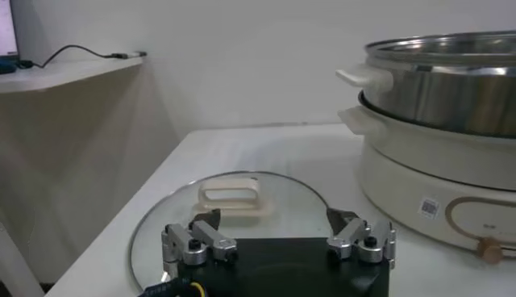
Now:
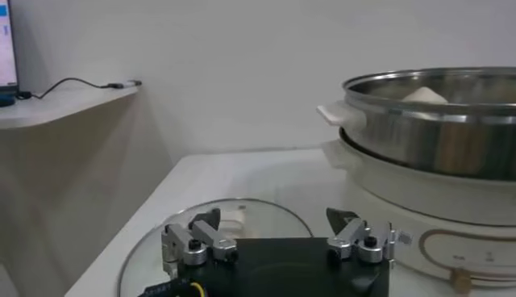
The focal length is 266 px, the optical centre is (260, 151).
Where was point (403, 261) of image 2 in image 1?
[426, 232]
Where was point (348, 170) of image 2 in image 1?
[368, 137]
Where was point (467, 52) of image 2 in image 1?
[493, 21]
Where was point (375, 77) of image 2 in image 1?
[398, 43]
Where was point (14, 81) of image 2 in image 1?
[14, 50]
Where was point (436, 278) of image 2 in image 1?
[463, 248]
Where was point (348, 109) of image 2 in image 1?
[372, 69]
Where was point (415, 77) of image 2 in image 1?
[442, 42]
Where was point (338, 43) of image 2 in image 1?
[353, 12]
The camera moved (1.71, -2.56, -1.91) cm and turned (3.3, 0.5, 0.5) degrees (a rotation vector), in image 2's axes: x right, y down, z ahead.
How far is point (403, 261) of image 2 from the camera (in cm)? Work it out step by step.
Match in image 1: (426, 232)
Lens distortion: small
With the camera's turn undone = (426, 232) rotated by (-3.3, -0.5, -0.5) degrees = (427, 247)
Shift in x = 427 - 403 = 24 px
Pixels from centre = 427 - 260 = 167 px
Depth = (focal length × move right - pixels from centre × move ahead) / shift = (266 × 1.71 - 167 × (-1.91)) / 24 = (454.86 - (-318.97)) / 24 = 773.83 / 24 = 32.2 cm
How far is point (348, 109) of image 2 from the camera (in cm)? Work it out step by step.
Match in image 1: (372, 69)
Lens distortion: small
With the camera's turn undone = (372, 69) rotated by (-3.3, -0.5, -0.5) degrees = (367, 85)
Shift in y = 85 - 109 = -24 px
Pixels from centre = 85 - 151 = -66 px
Depth = (focal length × move down - pixels from centre × move ahead) / shift = (266 × (-2.56) - (-66) × (-1.91)) / (-24) = (-680.96 - 126.06) / (-24) = -807.02 / (-24) = 33.6 cm
